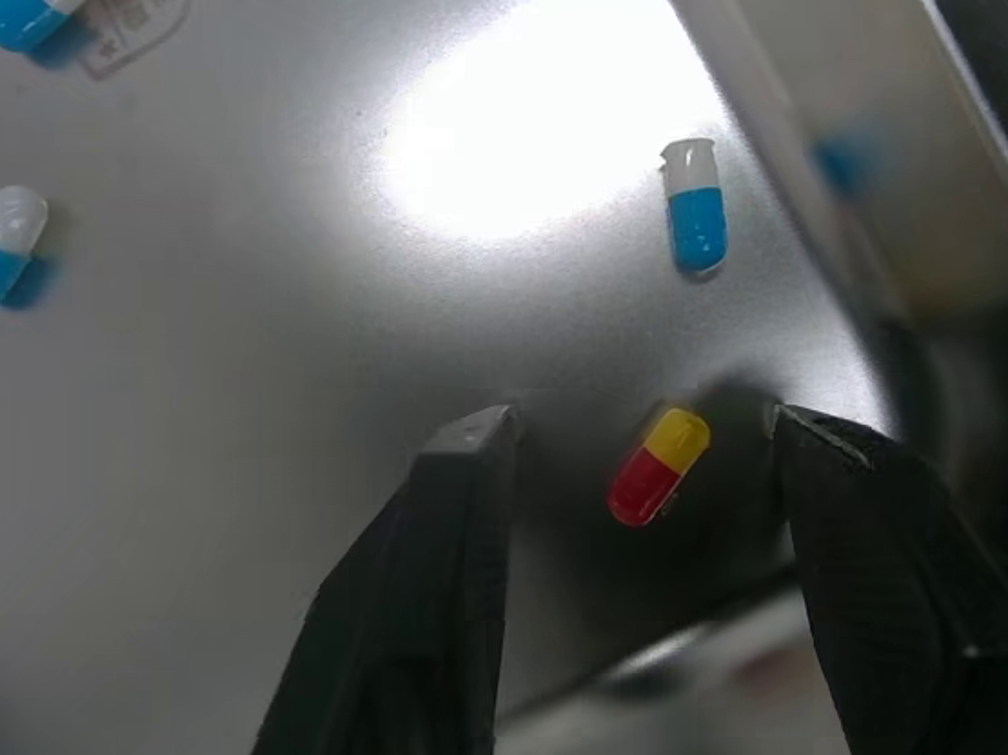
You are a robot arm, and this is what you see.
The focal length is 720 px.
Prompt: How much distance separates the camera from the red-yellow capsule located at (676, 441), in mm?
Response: 100 millimetres

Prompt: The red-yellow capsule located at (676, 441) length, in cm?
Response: 1.8 centimetres

